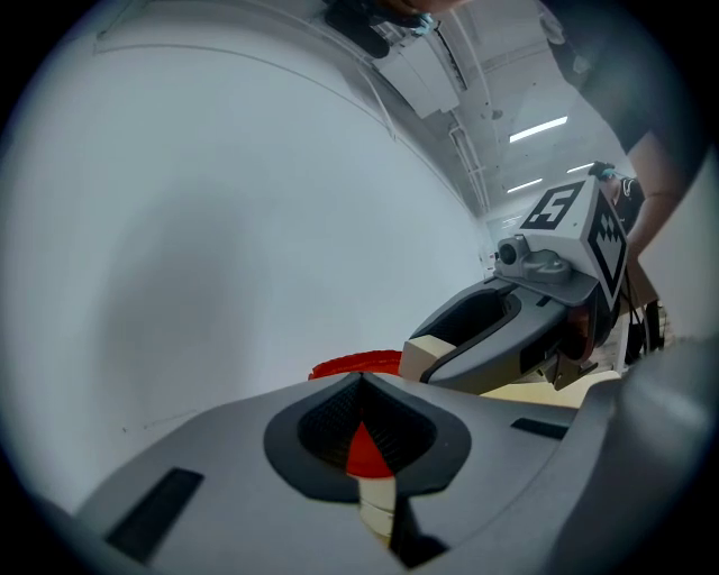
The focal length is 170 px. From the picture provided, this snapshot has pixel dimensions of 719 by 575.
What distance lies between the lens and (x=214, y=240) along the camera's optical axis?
0.228 meters

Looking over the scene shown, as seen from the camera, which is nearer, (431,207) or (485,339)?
(485,339)

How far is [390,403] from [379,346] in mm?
384

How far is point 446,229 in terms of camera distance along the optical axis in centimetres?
124.7

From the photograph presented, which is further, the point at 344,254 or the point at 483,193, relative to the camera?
the point at 483,193

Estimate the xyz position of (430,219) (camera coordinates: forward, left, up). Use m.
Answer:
(1.005, -0.455, 0.443)

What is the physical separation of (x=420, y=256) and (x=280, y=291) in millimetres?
644

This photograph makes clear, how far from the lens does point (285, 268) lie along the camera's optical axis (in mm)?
310

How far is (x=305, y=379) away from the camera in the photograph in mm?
284

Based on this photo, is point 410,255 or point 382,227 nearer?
point 382,227

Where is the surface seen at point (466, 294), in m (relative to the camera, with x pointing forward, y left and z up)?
(0.149, -0.103, -0.007)

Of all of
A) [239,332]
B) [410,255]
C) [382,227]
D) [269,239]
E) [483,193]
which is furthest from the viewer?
[483,193]

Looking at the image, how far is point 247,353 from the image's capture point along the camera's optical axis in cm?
23.3

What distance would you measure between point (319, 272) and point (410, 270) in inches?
16.12

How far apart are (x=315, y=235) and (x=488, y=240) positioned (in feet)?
19.147

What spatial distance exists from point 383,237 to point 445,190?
1788 millimetres

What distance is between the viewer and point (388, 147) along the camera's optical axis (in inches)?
32.55

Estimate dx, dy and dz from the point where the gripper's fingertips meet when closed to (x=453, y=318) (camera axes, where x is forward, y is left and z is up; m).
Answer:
(0.031, -0.076, 0.026)

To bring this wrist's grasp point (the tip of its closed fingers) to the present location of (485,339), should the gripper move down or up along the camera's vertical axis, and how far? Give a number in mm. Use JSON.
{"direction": "up", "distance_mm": 24}

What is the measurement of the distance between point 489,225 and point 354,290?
6.020m

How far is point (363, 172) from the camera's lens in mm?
574

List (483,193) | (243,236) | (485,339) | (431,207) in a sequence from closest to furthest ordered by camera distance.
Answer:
(485,339), (243,236), (431,207), (483,193)

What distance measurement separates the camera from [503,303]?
11.8cm

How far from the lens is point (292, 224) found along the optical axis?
33.9 centimetres

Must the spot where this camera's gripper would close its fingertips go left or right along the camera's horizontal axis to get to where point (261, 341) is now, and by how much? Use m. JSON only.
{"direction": "left", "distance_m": 0.172}

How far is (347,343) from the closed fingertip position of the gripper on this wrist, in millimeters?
274

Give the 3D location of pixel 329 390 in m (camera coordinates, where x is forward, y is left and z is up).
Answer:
(0.081, 0.016, -0.054)
